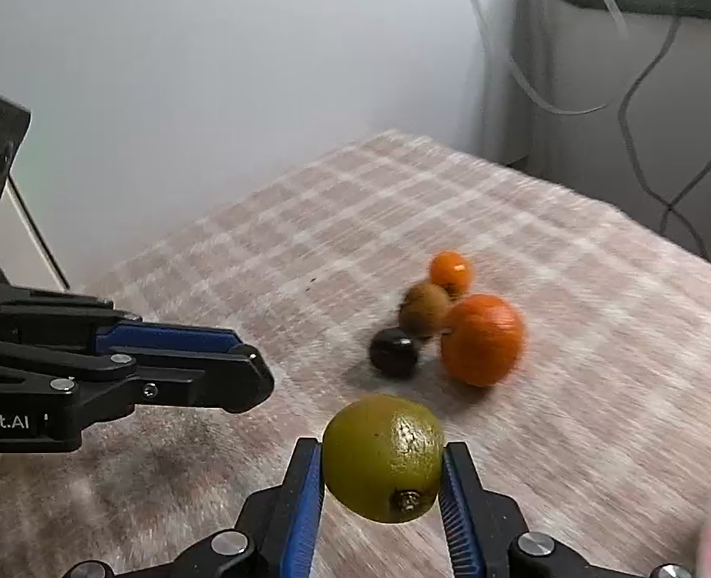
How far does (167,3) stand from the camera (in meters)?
0.310

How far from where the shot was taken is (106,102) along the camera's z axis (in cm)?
32.0

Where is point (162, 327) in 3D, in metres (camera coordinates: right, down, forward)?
(-0.075, 0.014, 0.174)

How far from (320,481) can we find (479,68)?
56.2 centimetres

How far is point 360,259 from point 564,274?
0.408 ft

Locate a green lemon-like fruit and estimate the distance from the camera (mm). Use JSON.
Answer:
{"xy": [383, 458], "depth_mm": 104}

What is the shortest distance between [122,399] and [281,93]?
0.352 m

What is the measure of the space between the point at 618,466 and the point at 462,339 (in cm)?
8.5

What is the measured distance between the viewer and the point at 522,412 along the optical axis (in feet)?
0.625

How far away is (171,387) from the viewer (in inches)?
5.44

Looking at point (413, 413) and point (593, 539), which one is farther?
point (593, 539)

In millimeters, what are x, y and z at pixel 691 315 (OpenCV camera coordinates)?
(185, 10, 213)

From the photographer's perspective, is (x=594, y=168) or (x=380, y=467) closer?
(x=380, y=467)

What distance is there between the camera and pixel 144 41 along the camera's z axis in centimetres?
31.5

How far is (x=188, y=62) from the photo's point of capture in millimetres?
345

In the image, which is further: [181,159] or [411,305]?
[181,159]

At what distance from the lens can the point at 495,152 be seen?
24.67 inches

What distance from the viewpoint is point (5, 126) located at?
13.8cm
